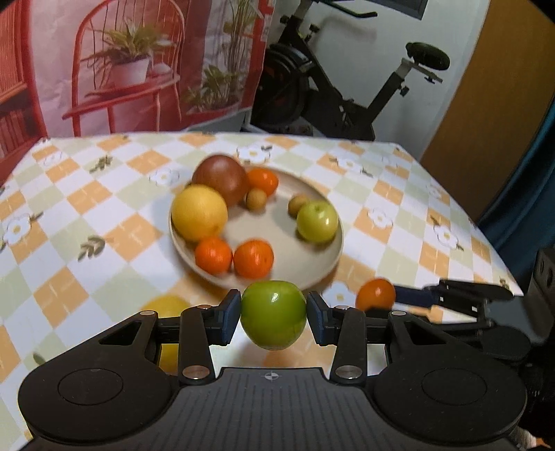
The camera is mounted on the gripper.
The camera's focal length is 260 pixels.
Query: Let me know the depth of the exercise bike at x=286, y=98. In inches, please. Just the number.
Result: 48.5
Query: Which is the closer of the two, the lemon at x=199, y=210 or the beige plate at x=301, y=263?
Result: lemon
Query: Please tell me the depth of the green apple at x=272, y=306 as seen from the camera. In inches, please. Just the number.
Result: 5.7
